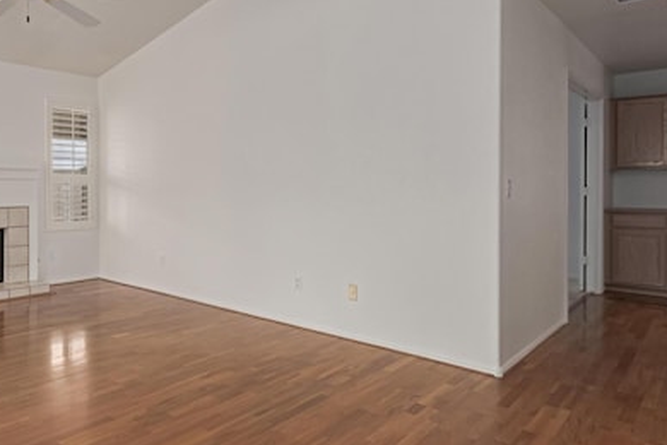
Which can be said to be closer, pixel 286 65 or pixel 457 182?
pixel 457 182

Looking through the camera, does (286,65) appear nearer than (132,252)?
Yes

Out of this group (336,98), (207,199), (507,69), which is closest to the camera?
(507,69)

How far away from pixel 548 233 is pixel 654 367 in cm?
115

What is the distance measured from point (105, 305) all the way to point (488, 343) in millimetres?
3658

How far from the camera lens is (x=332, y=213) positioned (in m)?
4.51

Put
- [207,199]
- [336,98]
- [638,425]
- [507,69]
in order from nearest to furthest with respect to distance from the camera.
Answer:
1. [638,425]
2. [507,69]
3. [336,98]
4. [207,199]

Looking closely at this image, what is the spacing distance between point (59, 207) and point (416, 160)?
459 cm

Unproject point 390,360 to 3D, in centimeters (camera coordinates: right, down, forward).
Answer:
(38, 97, 400)

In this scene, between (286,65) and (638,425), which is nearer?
(638,425)

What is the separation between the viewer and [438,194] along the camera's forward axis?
395cm

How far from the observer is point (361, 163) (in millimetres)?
4289

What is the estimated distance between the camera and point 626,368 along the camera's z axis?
13.3 feet

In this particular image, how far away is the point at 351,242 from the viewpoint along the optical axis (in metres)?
4.41

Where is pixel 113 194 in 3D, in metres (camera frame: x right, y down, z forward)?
(-2.82, -0.36, 6.50)

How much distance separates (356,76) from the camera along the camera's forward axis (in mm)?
4287

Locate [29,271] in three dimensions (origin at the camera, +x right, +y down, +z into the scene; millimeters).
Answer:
(-3557, 580, 5860)

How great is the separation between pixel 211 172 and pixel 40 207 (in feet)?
7.66

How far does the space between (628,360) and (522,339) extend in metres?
0.72

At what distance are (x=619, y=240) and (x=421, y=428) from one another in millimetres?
4568

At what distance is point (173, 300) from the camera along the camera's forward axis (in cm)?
563

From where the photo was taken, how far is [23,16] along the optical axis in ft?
15.4

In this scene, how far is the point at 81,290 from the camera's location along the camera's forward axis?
19.7ft
